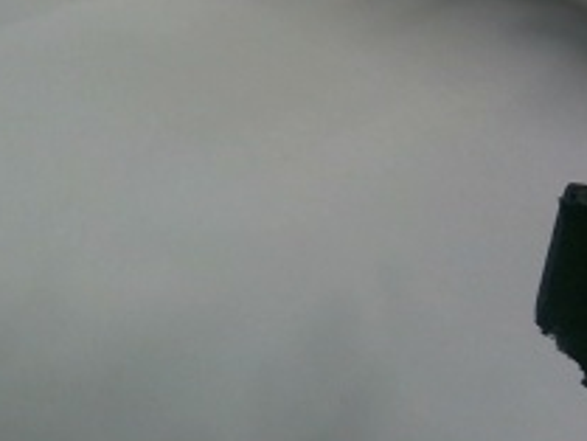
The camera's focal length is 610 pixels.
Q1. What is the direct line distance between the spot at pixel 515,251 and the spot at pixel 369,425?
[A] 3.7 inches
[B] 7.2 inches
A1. A

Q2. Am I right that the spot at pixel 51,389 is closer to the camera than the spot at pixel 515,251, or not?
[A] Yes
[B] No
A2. A

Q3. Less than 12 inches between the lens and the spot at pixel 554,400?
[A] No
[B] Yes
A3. B

